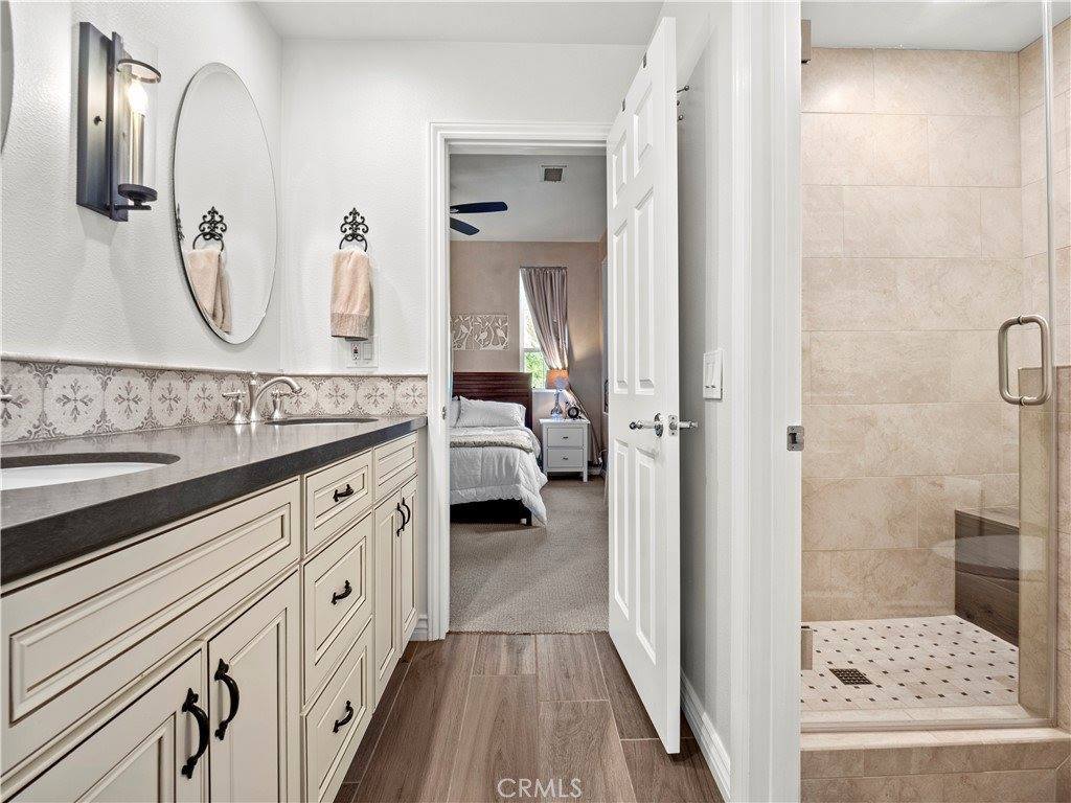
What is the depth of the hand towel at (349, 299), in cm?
192.1
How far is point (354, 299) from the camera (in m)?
1.881
